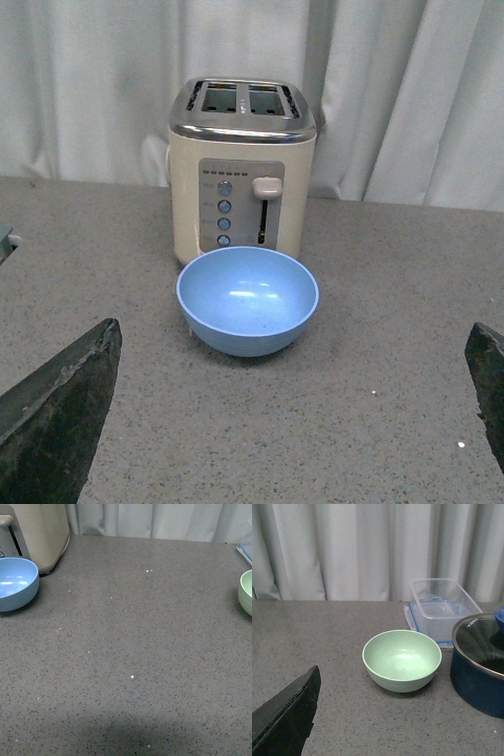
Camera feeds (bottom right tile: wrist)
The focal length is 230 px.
Report fingertip-to-green bowl at column 402, row 660 range. (in centimeters) 35.9
